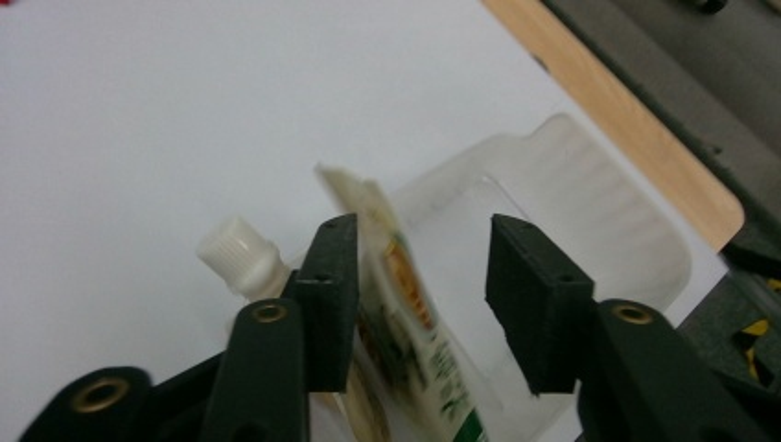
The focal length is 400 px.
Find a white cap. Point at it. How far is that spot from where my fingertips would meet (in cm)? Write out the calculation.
Where the fingertips would meet: pixel (421, 244), depth ≈ 11.2 cm
White cap: pixel (236, 253), depth ≈ 11.2 cm
Ahead = object depth - fingertip depth = 11.2 - 11.2 = 0.0 cm
Right of the fingertips ≈ -5.2 cm
Down from the fingertips ≈ 0.3 cm
Straight-line distance = √(ahead² + right² + down²) = √(0.0² + (-5.2)² + 0.3²) = 5.2 cm
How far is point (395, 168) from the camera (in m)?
0.321
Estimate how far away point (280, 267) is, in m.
0.107
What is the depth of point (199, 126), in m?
0.307
